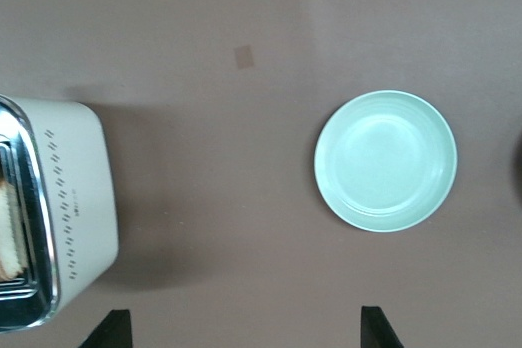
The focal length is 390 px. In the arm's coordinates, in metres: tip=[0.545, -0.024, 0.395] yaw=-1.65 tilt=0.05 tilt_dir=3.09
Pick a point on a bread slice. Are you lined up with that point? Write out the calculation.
Bread slice: pixel (0, 246)
Where the gripper would land: (266, 175)
Offset right in the picture ≈ -0.261 m
Offset up in the picture ≈ -0.039 m
Picture right, in the arm's axes = (cos(yaw), sin(yaw)) = (cos(-1.65), sin(-1.65)) = (-0.079, -0.997)
Picture up, in the arm's axes = (-sin(yaw), cos(yaw)) = (0.997, -0.079)
Move = offset right × picture right + offset up × picture up = -0.261 × (-0.079, -0.997) + (-0.039) × (0.997, -0.079) = (-0.018, 0.263) m
New position = tip + move = (0.545, -0.024) + (-0.018, 0.263) = (0.527, 0.239) m
Length of the move = √((-0.018)² + 0.263²) = 0.264 m
Lined up (within 0.02 m)? 0.264 ≥ 0.02, so no
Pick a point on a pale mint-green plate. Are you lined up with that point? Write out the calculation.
Pale mint-green plate: pixel (386, 148)
Where the gripper would land: (266, 175)
Offset right in the picture ≈ 0.174 m
Offset up in the picture ≈ 0.036 m
Picture right, in the arm's axes = (cos(yaw), sin(yaw)) = (cos(-1.65), sin(-1.65)) = (-0.079, -0.997)
Picture up, in the arm's axes = (-sin(yaw), cos(yaw)) = (0.997, -0.079)
Move = offset right × picture right + offset up × picture up = 0.174 × (-0.079, -0.997) + 0.036 × (0.997, -0.079) = (0.022, -0.176) m
New position = tip + move = (0.545, -0.024) + (0.022, -0.176) = (0.567, -0.200) m
Length of the move = √(0.022² + (-0.176)²) = 0.177 m
Lined up (within 0.02 m)? 0.177 ≥ 0.02, so no
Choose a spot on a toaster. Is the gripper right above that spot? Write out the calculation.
Toaster: pixel (33, 215)
Where the gripper would land: (266, 175)
Offset right in the picture ≈ -0.231 m
Offset up in the picture ≈ -0.010 m
Picture right, in the arm's axes = (cos(yaw), sin(yaw)) = (cos(-1.65), sin(-1.65)) = (-0.079, -0.997)
Picture up, in the arm's axes = (-sin(yaw), cos(yaw)) = (0.997, -0.079)
Move = offset right × picture right + offset up × picture up = -0.231 × (-0.079, -0.997) + (-0.010) × (0.997, -0.079) = (0.008, 0.231) m
New position = tip + move = (0.545, -0.024) + (0.008, 0.231) = (0.553, 0.207) m
Length of the move = √(0.008² + 0.231²) = 0.231 m
Lined up (within 0.02 m)? 0.231 ≥ 0.02, so no
